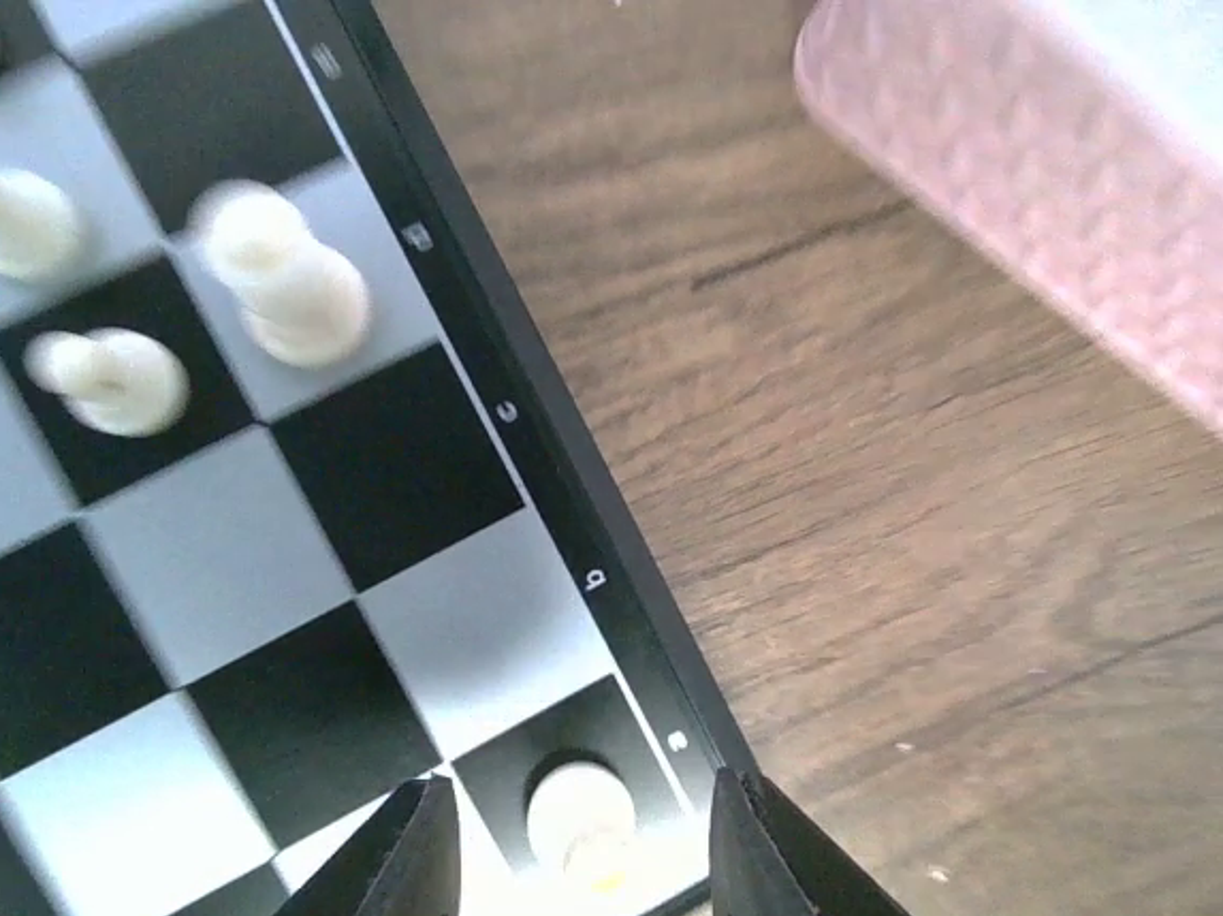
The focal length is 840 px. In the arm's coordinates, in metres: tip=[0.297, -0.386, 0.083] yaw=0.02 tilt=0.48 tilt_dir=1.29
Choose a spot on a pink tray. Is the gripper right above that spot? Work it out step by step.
Pink tray: at (985, 105)
Spot straight below the gripper: (545, 730)
Error right in the picture ≈ 0.071 m
Error up in the picture ≈ 0.102 m
Picture right, in the arm's axes = (cos(yaw), sin(yaw)) = (cos(0.02), sin(0.02)) = (1.000, 0.020)
Picture up, in the arm's axes = (-sin(yaw), cos(yaw)) = (-0.020, 1.000)
Move = error right * picture right + error up * picture up = 0.071 * (1.000, 0.020) + 0.102 * (-0.020, 1.000) = (0.069, 0.103) m
New position = tip + move = (0.297, -0.386) + (0.069, 0.103) = (0.366, -0.283) m
Distance to move = sqrt(0.069^2 + 0.103^2) = 0.124 m
Lined up (within 0.02 m)? 0.124 >= 0.02, so no
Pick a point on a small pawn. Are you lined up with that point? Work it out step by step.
Small pawn: at (26, 229)
Spot straight below the gripper: (545, 730)
Error right in the picture ≈ -0.077 m
Error up in the picture ≈ 0.079 m
Picture right, in the arm's axes = (cos(yaw), sin(yaw)) = (cos(0.02), sin(0.02)) = (1.000, 0.020)
Picture up, in the arm's axes = (-sin(yaw), cos(yaw)) = (-0.020, 1.000)
Move = error right * picture right + error up * picture up = -0.077 * (1.000, 0.020) + 0.079 * (-0.020, 1.000) = (-0.079, 0.077) m
New position = tip + move = (0.297, -0.386) + (-0.079, 0.077) = (0.218, -0.309) m
Distance to move = sqrt((-0.079)^2 + 0.077^2) = 0.110 m
Lined up (within 0.02 m)? 0.110 >= 0.02, so no
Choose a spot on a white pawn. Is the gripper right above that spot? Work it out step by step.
White pawn: at (302, 293)
Spot straight below the gripper: (545, 730)
Error right in the picture ≈ -0.035 m
Error up in the picture ≈ 0.065 m
Picture right, in the arm's axes = (cos(yaw), sin(yaw)) = (cos(0.02), sin(0.02)) = (1.000, 0.020)
Picture up, in the arm's axes = (-sin(yaw), cos(yaw)) = (-0.020, 1.000)
Move = error right * picture right + error up * picture up = -0.035 * (1.000, 0.020) + 0.065 * (-0.020, 1.000) = (-0.036, 0.064) m
New position = tip + move = (0.297, -0.386) + (-0.036, 0.064) = (0.261, -0.322) m
Distance to move = sqrt((-0.036)^2 + 0.064^2) = 0.073 m
Lined up (within 0.02 m)? 0.073 >= 0.02, so no
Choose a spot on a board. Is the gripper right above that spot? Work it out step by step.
Board: at (186, 641)
Spot straight below the gripper: (545, 730)
Error right in the picture ≈ -0.058 m
Error up in the picture ≈ 0.016 m
Picture right, in the arm's axes = (cos(yaw), sin(yaw)) = (cos(0.02), sin(0.02)) = (1.000, 0.020)
Picture up, in the arm's axes = (-sin(yaw), cos(yaw)) = (-0.020, 1.000)
Move = error right * picture right + error up * picture up = -0.058 * (1.000, 0.020) + 0.016 * (-0.020, 1.000) = (-0.058, 0.015) m
New position = tip + move = (0.297, -0.386) + (-0.058, 0.015) = (0.239, -0.371) m
Distance to move = sqrt((-0.058)^2 + 0.015^2) = 0.060 m
Lined up (within 0.02 m)? 0.060 >= 0.02, so no
